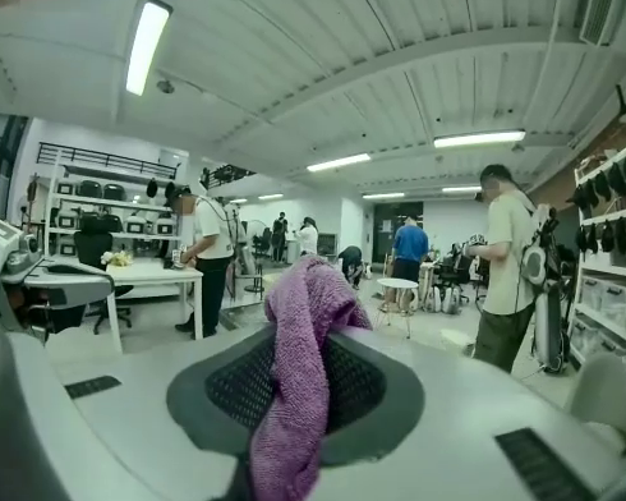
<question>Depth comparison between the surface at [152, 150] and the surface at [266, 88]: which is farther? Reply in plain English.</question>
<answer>The surface at [152, 150] is further away.</answer>
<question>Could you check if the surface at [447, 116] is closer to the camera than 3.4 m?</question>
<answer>yes</answer>
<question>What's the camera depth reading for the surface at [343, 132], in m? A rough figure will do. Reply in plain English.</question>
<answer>Roughly 2.8 m.</answer>
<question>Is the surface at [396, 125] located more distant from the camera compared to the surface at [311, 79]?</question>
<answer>yes</answer>
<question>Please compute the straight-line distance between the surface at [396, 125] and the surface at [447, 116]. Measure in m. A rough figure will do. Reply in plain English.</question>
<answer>0.8 m</answer>
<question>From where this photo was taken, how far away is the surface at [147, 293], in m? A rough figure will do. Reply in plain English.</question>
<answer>It's 2.3 m away.</answer>
